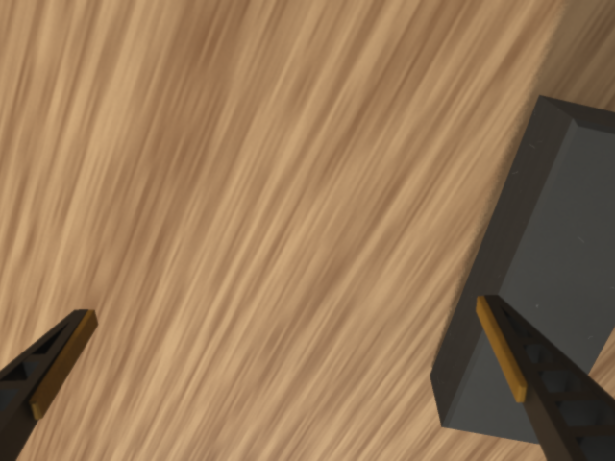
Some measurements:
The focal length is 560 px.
distance from the spot at pixel (3, 56) to the block seen at (563, 249) is roughly 5.9 inches
Comparing how far the block seen at (563, 249) and the spot at pixel (79, 155) are from the camera, the nearer is the block seen at (563, 249).
Measured in 3D, the distance from the spot at pixel (232, 302) to the spot at pixel (140, 83) is 2.8 inches.
Of the spot at pixel (222, 400) and the spot at pixel (395, 159), the one in front from the camera's view is the spot at pixel (395, 159).
Depth-wise, of the spot at pixel (232, 302) and the spot at pixel (3, 56), the nearer is the spot at pixel (3, 56).
